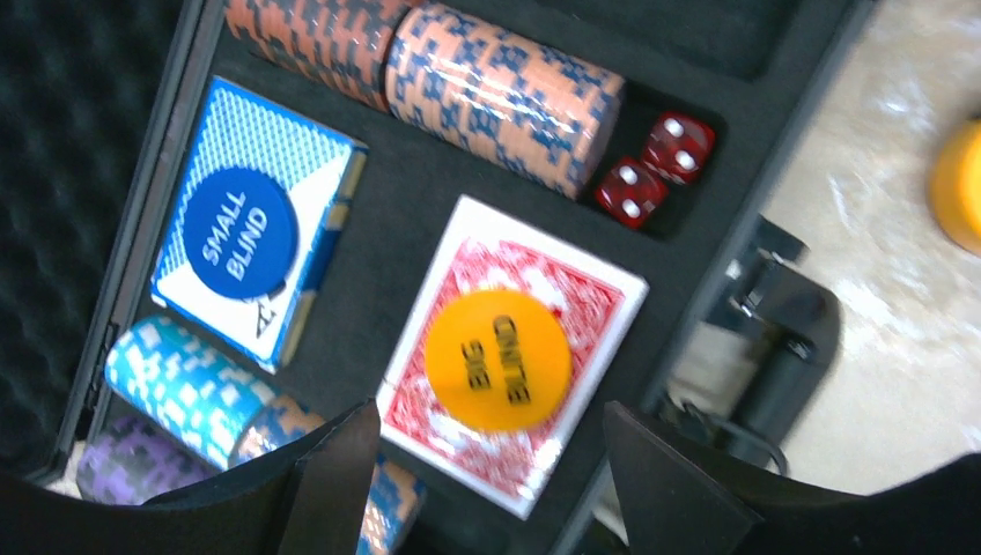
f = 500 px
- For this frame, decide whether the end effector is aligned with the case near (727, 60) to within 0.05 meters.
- nope
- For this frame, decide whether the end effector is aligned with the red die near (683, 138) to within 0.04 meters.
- nope
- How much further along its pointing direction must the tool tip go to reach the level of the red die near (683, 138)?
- Approx. 6.1 centimeters.
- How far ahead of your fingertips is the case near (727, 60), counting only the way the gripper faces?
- Close to 8.3 centimeters.
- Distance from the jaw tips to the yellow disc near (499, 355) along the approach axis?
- 2.1 centimeters forward.
